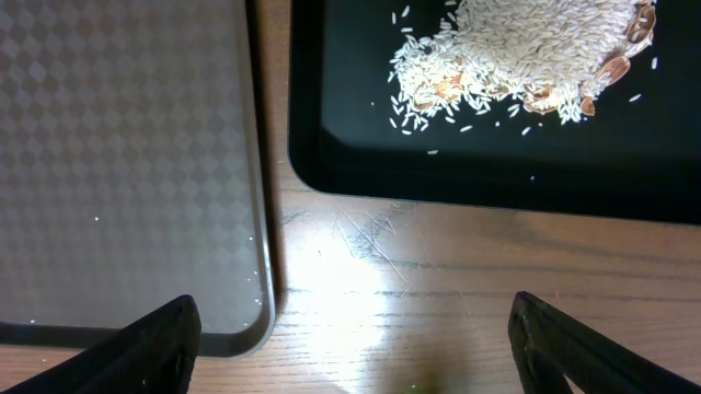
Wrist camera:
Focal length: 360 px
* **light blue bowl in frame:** 0.
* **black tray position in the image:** <657, 181>
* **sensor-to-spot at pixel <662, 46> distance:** 197 mm.
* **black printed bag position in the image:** Can't see any black printed bag.
